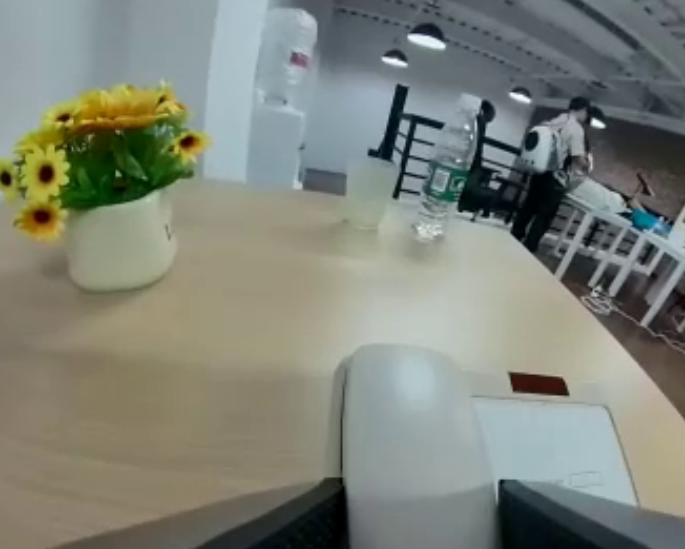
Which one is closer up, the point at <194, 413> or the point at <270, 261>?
point at <194, 413>

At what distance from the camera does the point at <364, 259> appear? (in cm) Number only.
40.7

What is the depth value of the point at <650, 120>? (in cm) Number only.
335.2

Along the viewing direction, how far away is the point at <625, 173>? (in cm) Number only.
381.2

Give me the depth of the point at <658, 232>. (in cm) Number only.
210.5

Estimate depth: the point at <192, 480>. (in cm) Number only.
14.6

